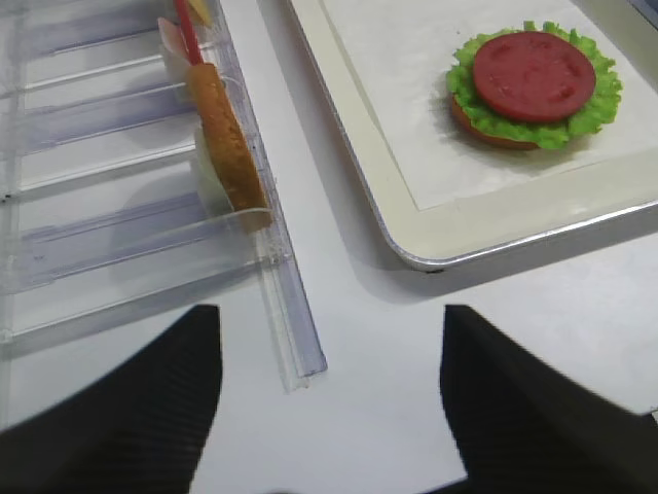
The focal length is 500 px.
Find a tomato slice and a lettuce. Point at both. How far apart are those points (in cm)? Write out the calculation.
Tomato slice: pixel (531, 76), depth ~ 34.7 cm
Lettuce: pixel (599, 110), depth ~ 33.8 cm
Offset across the image ~ 4.9 cm
Depth offset = 34.7 - 33.8 = 0.9 cm
Distance = sqrt(offset across the image**2 + depth offset**2) = sqrt(4.9**2 + 0.9**2) = 5.0 cm
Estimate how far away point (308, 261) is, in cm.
31.2
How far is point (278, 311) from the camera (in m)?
0.294
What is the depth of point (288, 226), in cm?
32.7
